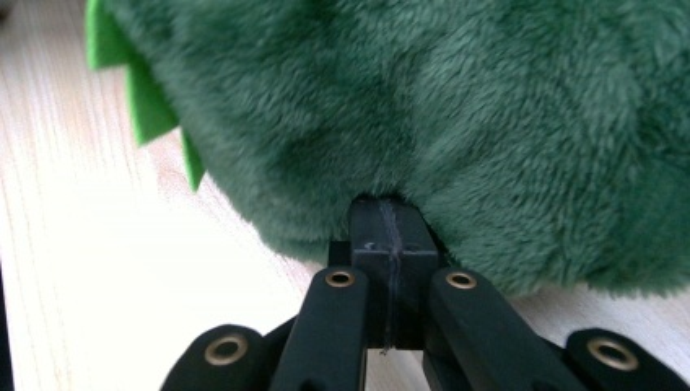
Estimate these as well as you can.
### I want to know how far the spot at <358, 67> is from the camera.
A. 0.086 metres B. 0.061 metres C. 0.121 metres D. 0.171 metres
A

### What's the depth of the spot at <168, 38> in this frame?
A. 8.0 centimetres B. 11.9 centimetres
A

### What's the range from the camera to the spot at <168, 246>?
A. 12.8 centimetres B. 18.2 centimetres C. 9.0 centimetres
A

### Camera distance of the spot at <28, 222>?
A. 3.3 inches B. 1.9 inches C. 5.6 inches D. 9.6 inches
C

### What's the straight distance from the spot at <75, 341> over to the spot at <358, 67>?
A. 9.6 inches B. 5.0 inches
B

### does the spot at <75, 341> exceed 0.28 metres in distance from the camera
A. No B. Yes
A

